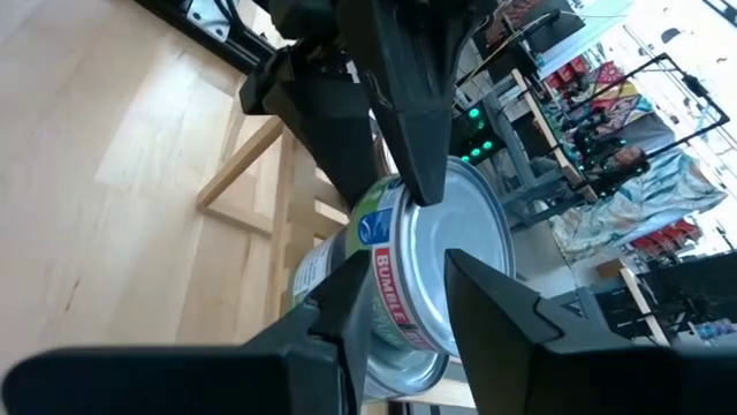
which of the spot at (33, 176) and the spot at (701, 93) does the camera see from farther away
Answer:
the spot at (701, 93)
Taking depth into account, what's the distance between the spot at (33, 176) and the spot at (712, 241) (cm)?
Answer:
approx. 494 centimeters
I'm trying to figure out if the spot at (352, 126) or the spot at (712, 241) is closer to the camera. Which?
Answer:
the spot at (352, 126)
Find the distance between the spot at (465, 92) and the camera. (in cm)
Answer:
approx. 366 centimeters
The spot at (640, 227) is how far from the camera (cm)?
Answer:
approx. 362 centimeters
